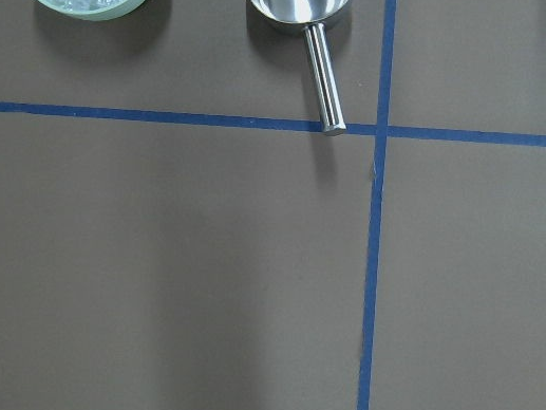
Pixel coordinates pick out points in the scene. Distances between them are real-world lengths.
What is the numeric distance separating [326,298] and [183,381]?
149 millimetres

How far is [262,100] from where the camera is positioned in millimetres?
452

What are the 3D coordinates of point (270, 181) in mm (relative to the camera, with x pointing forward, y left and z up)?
(447, 2, 22)

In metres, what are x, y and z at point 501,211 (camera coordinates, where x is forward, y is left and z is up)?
(0.437, -0.201, -0.006)

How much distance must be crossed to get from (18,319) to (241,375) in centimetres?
21.4

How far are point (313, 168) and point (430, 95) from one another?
125mm

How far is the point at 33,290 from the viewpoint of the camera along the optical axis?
451 mm

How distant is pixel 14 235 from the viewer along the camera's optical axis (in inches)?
17.90

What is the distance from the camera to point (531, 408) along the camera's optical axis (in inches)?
16.75

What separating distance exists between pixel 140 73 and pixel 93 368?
10.90 inches

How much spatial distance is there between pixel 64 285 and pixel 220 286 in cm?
14.5

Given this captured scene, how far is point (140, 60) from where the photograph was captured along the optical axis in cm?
45.9

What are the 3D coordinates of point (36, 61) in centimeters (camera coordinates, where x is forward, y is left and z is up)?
(46.3, 22.9, 13.8)

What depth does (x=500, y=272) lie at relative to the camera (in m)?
0.434

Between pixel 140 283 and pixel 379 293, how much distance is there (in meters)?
0.216

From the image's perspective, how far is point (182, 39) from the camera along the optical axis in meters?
0.458

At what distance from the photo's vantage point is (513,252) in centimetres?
43.4

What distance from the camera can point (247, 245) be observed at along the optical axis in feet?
1.459

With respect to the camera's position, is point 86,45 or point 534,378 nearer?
point 534,378
